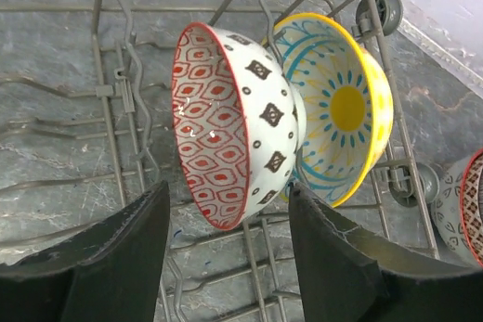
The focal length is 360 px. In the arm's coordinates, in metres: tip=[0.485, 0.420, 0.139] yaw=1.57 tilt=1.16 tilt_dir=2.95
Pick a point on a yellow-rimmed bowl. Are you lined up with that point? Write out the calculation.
Yellow-rimmed bowl: at (341, 83)
Spot straight below the gripper: (162, 213)
Gap right in the image ≈ 0.106 m
Gap up in the image ≈ 0.088 m
Image right, in the arm's axes = (cos(yaw), sin(yaw)) = (cos(1.57), sin(1.57)) = (0.001, 1.000)
Image up, in the arm's axes = (-sin(yaw), cos(yaw)) = (-1.000, 0.001)
Move = gap right · image right + gap up · image up = 0.106 · (0.001, 1.000) + 0.088 · (-1.000, 0.001) = (-0.088, 0.106) m
New position = tip + move = (0.485, 0.420) + (-0.088, 0.106) = (0.397, 0.526) m
Length of the move = √((-0.088)² + 0.106²) = 0.138 m
Lined up (within 0.02 m)? 0.138 ≥ 0.02, so no
